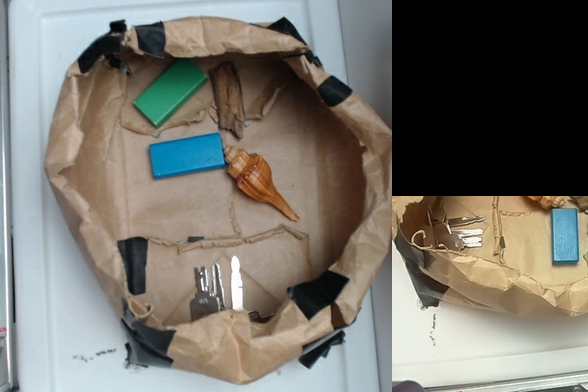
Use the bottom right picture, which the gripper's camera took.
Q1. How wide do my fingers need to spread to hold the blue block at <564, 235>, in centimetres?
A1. About 3.0cm.

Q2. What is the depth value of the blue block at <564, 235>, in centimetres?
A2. I'd say 28.9cm.

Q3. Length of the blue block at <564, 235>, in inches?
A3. It's about 2.5in long.

